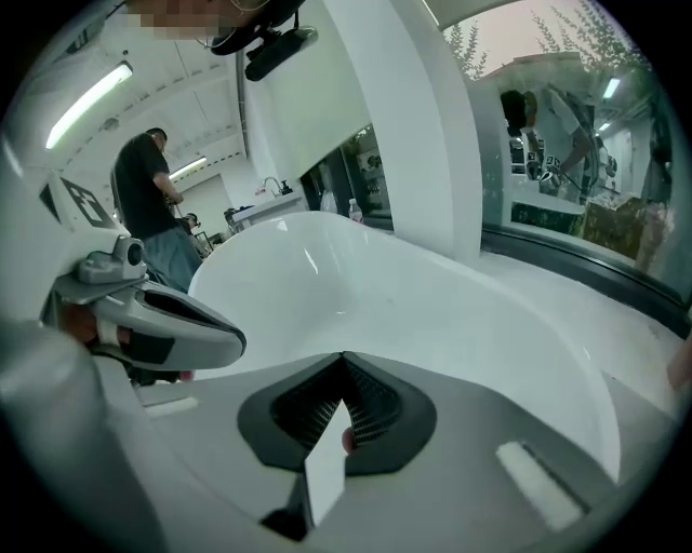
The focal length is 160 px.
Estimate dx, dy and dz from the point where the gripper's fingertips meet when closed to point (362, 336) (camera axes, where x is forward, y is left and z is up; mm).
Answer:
(593, -81, -226)

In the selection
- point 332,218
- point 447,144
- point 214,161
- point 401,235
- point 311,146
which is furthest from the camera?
point 214,161

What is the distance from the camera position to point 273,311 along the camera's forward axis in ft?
2.622

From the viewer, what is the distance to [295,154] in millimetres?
1273

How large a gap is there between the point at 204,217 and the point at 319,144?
533.6 cm

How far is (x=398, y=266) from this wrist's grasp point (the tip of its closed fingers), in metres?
0.375

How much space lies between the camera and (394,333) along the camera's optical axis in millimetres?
555

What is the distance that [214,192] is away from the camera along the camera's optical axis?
12.656 feet

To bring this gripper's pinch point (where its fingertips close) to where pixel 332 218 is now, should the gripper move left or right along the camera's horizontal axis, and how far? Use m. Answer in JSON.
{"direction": "left", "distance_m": 0.058}

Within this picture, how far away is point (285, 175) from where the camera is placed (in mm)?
1563

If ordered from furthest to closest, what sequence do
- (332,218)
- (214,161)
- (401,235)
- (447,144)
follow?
(214,161) → (332,218) → (401,235) → (447,144)

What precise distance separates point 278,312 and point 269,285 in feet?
0.494

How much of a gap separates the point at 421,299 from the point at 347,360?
0.359 meters

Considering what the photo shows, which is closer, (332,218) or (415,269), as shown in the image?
(415,269)

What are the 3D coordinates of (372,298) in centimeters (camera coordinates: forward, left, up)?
(63.7, -10.5, -9.7)

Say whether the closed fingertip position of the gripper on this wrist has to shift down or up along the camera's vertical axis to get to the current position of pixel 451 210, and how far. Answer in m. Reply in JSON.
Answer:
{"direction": "up", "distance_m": 0.193}

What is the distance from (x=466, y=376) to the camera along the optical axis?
0.956 feet

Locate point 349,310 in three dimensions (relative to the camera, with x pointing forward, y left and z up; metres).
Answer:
(0.820, -0.019, -0.186)

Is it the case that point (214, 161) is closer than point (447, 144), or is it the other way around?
point (447, 144)

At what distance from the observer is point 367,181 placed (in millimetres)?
1060

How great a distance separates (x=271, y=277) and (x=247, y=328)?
0.965 feet

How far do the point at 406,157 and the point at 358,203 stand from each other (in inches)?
36.65

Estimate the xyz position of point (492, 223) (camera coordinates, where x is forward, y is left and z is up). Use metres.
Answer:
(0.511, -0.590, 0.207)

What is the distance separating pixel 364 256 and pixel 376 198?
2.232ft

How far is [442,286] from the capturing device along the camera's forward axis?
0.321 m

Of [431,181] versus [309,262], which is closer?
[431,181]

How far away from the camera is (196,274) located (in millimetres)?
549
